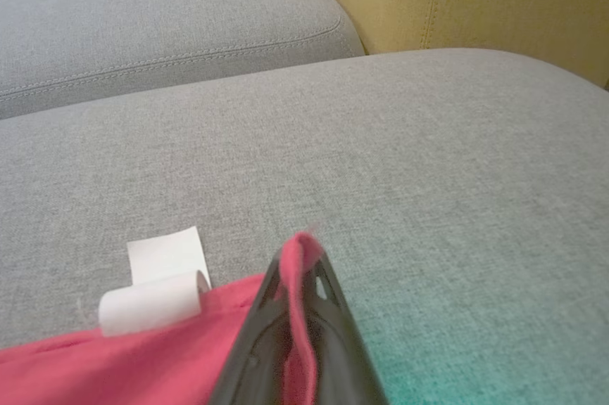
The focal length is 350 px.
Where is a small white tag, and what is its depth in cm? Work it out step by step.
Position in the image: (165, 255)
Opposite edges: (131, 274), (203, 256)
Size in pixels = sqrt((203 - 131)^2 + (274 - 256)^2) = 74 px
Physical size: about 2.5 cm
Distance = focal length * physical size / size in pixels = 350 * 2.5 / 74 = 11.8 cm
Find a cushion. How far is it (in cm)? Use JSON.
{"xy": [124, 20], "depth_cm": 38.2}
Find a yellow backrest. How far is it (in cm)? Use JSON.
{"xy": [550, 4], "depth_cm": 33.0}
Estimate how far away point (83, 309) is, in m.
0.111
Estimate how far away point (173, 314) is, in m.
0.097
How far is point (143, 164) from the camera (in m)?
0.165
